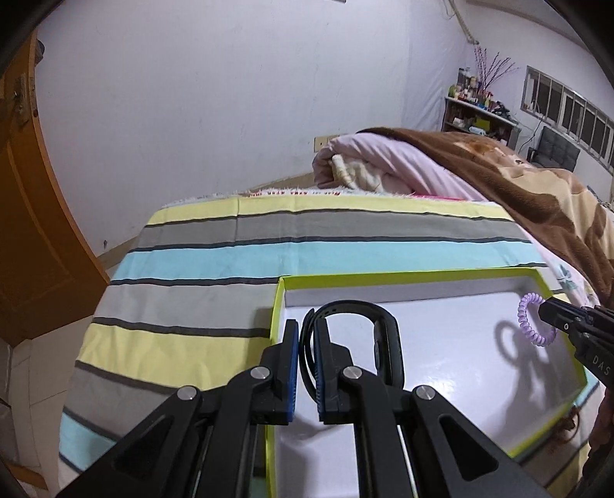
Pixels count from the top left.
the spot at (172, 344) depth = 15.3 centimeters
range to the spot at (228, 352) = 15.4 centimeters
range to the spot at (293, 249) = 23.5 centimeters
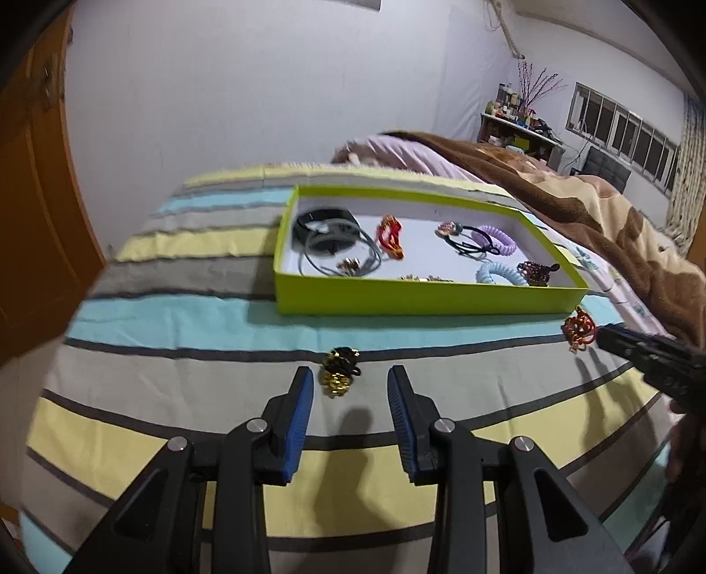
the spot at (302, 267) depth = 20.8 centimeters
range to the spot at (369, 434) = 12.6 centimeters
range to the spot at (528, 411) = 13.5 centimeters
